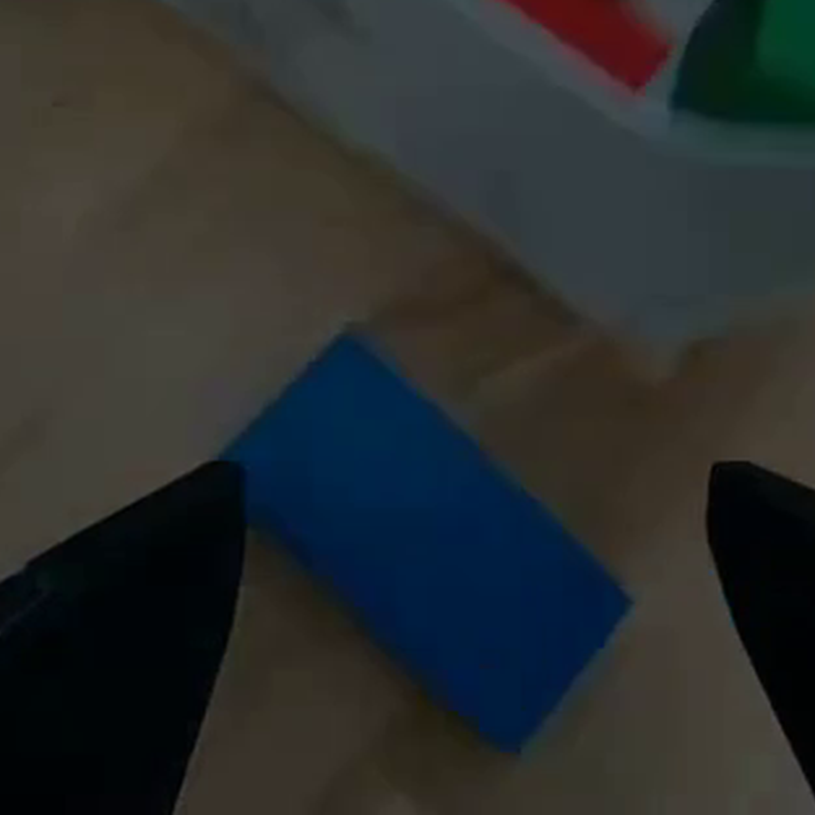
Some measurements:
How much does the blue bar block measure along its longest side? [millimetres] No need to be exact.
62 mm
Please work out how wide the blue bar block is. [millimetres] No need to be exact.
31 mm
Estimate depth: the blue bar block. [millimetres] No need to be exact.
128 mm
